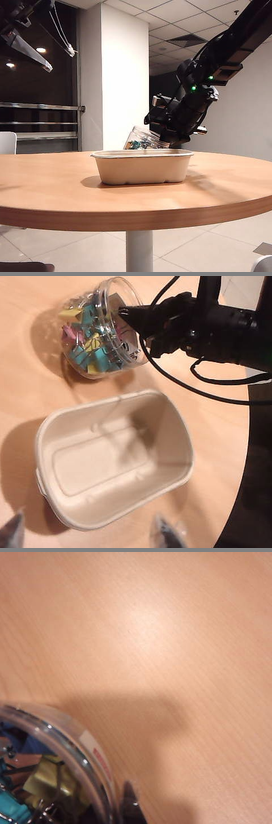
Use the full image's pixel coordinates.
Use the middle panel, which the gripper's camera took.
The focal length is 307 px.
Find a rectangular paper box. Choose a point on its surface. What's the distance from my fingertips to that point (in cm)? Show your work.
Where the fingertips would meet: at (88, 525), depth ≈ 9.5 cm
Rectangular paper box: at (100, 466), depth ≈ 34.8 cm
Forward = object depth − fingertip depth = 34.8 − 9.5 = 25.3 cm
Right of the fingertips ≈ -1.1 cm
Down from the fingertips ≈ 3.4 cm
Straight-line distance = √(forward² + right² + down²) = √(25.3² + (-1.1)² + 3.4²) = 25.6 cm
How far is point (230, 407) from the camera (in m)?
0.512
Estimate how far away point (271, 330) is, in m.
0.283
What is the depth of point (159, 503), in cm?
37.6
